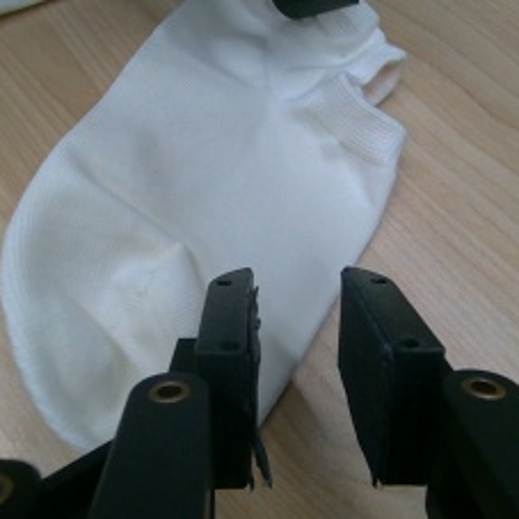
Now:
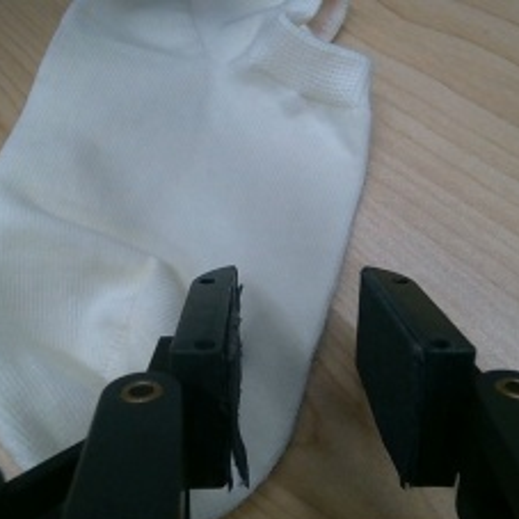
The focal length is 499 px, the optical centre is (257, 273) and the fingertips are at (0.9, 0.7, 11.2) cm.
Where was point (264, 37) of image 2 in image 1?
[322, 88]
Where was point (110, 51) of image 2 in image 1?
[189, 65]
